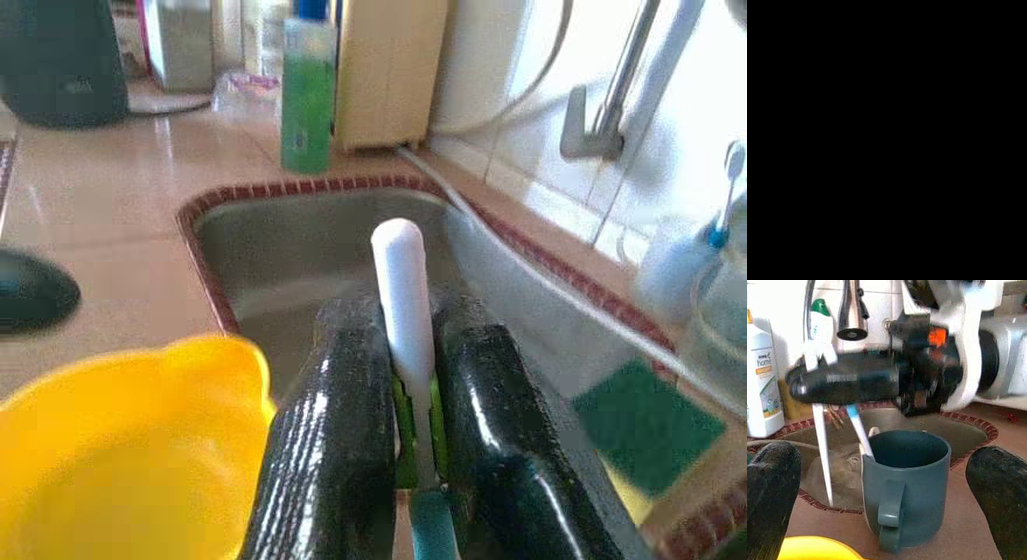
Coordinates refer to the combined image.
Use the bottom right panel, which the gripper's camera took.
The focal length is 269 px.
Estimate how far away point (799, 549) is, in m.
0.181
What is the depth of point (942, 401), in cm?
18.7
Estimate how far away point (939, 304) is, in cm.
18.0
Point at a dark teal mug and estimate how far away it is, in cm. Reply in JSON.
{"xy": [907, 486], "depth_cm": 21.2}
